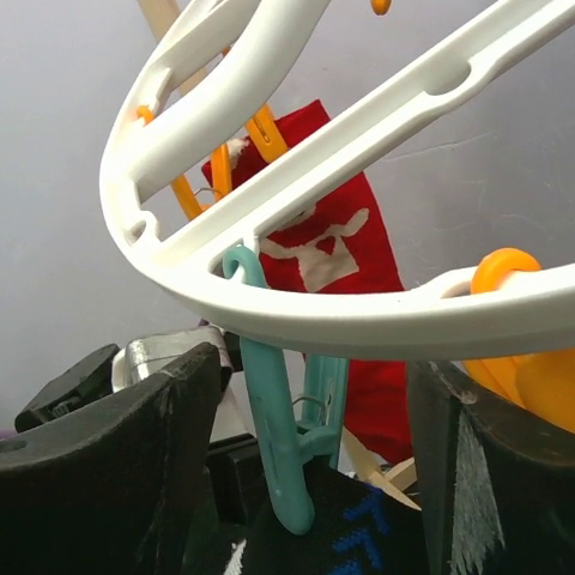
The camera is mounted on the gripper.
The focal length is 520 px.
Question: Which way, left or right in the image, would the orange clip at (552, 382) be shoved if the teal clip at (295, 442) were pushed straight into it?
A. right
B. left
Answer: A

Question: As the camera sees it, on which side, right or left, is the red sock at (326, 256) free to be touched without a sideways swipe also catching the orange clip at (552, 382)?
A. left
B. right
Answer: A

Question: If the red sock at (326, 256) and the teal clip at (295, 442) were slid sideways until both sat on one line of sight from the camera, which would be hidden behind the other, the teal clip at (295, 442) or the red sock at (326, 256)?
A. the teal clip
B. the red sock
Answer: B

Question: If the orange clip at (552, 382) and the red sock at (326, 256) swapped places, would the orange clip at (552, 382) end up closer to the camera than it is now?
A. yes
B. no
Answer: B

